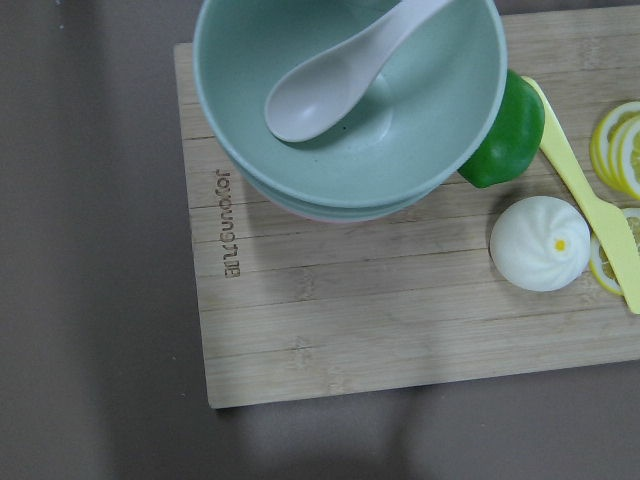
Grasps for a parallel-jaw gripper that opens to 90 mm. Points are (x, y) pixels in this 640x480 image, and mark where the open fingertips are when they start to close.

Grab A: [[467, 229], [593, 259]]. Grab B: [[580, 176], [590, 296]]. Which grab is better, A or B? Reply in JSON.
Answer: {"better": "A", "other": "slips"}

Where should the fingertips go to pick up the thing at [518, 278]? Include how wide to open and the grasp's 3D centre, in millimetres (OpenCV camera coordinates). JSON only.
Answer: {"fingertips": [[530, 180], [530, 305]], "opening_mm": 81, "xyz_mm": [136, 3, 299]}

